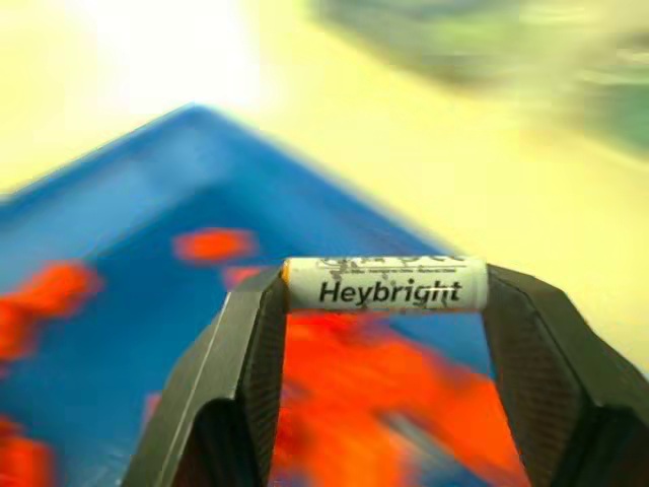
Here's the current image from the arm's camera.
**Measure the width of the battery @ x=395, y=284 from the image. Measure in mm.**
Around 12 mm across.

